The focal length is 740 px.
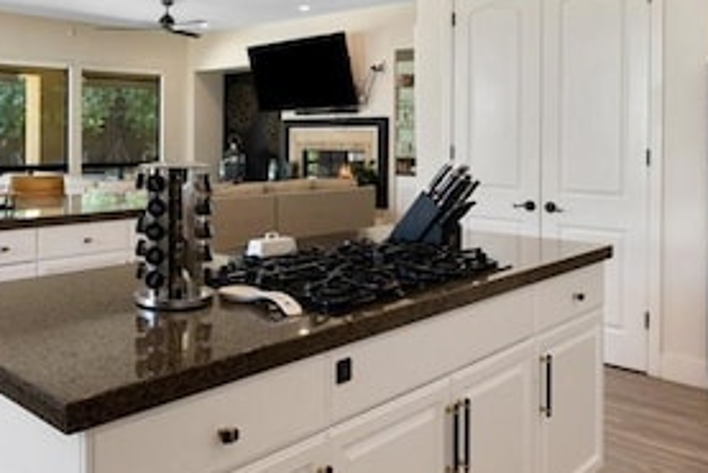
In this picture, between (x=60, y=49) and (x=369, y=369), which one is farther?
(x=60, y=49)

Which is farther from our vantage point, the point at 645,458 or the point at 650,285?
the point at 650,285

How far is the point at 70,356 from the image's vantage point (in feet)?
4.18

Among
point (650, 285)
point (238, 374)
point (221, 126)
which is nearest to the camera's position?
point (238, 374)

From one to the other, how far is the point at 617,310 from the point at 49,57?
6972 mm

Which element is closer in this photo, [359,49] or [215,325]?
[215,325]

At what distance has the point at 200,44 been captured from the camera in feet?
33.1

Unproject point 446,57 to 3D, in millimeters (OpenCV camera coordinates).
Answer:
(552, -1154, 4800)

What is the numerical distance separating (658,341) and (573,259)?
1.96 metres

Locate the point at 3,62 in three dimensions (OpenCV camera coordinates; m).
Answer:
(-4.15, -2.05, 7.97)

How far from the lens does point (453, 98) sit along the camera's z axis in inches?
189

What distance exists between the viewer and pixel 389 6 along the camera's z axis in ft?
27.5

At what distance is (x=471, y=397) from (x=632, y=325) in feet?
8.35

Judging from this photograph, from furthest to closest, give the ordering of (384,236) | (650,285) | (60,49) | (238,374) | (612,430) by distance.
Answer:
(60,49), (650,285), (612,430), (384,236), (238,374)

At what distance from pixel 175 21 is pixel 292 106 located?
1.83m

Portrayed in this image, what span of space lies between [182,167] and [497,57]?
342cm

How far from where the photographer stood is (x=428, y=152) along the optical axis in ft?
16.5

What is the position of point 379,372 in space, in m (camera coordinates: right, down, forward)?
(0.04, 0.29, 1.73)

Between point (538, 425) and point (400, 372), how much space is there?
831 mm

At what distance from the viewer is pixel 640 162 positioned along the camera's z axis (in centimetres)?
423

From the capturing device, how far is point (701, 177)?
407cm

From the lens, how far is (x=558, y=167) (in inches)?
177

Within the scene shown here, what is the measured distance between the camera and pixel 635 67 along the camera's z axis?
4.20 meters
